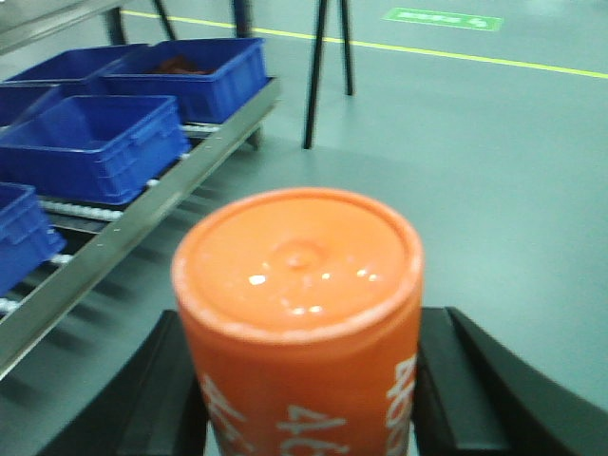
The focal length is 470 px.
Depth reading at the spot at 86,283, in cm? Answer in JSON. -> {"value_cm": 121}
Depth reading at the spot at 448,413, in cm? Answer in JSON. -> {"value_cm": 9}
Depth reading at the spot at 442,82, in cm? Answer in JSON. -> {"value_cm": 247}
